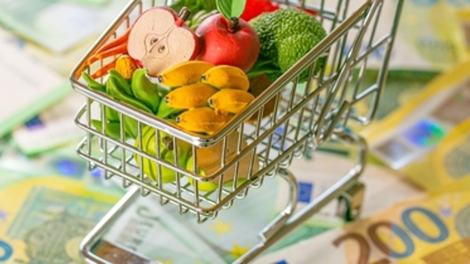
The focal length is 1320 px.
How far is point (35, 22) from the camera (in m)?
0.587
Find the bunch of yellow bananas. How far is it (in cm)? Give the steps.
Location: (205, 95)
Edges: (158, 80), (253, 99)
Span in pixels = √((253 − 158)² + (99 − 80)²) = 97 px
Real span ≈ 2.8 cm
Distance from the camera = focal length × real span ÷ span in pixels = 1320 × 2.8 ÷ 97 = 38.1 cm
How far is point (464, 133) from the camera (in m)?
0.521
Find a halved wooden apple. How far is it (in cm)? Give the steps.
Location: (161, 39)
Edges: (127, 46), (194, 33)
Span in pixels = √((194 − 127)² + (46 − 33)²) = 68 px
Real span ≈ 2.1 cm
Distance from the camera = focal length × real span ÷ span in pixels = 1320 × 2.1 ÷ 68 = 40.8 cm
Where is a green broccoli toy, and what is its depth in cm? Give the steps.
Location: (285, 41)
Edges: (249, 74), (312, 15)
Span in pixels = √((312 − 249)² + (74 − 15)²) = 86 px
Real span ≈ 2.7 cm
Distance from the camera = focal length × real span ÷ span in pixels = 1320 × 2.7 ÷ 86 = 41.4 cm
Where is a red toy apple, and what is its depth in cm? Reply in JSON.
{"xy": [229, 33], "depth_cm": 39.5}
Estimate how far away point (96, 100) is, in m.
0.390
